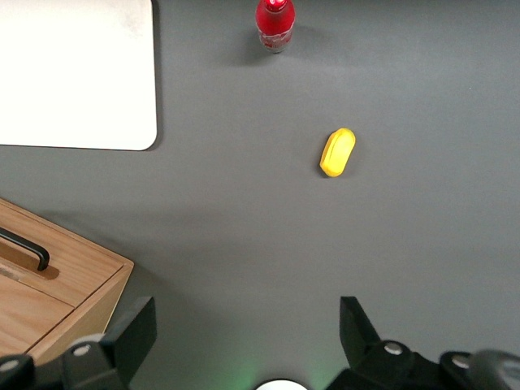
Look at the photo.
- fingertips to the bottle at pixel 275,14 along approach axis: 9.1 in
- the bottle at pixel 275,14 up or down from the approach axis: up
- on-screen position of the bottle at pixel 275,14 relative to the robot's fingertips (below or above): above
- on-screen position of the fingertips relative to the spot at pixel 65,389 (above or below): above
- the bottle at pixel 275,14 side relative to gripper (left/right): right
